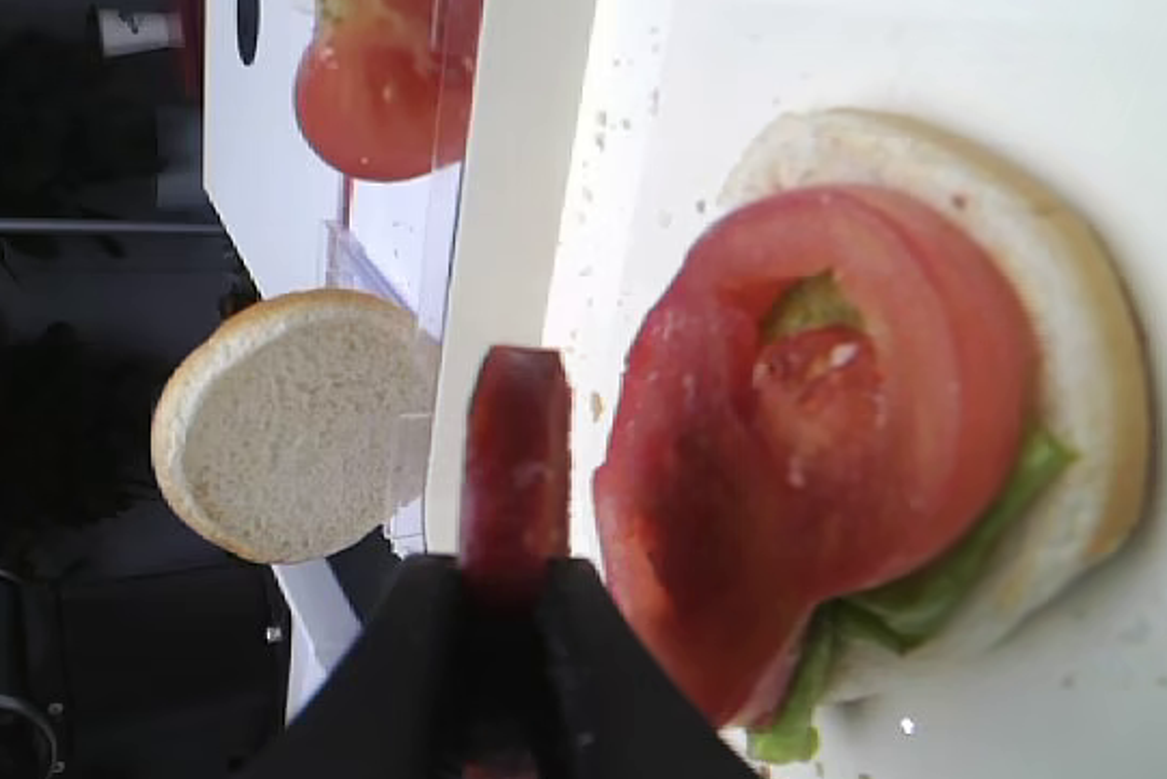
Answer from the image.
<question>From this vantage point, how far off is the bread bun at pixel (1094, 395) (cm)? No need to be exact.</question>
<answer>Around 12 cm.</answer>
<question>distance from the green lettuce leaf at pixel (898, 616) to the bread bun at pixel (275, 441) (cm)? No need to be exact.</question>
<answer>Around 20 cm.</answer>
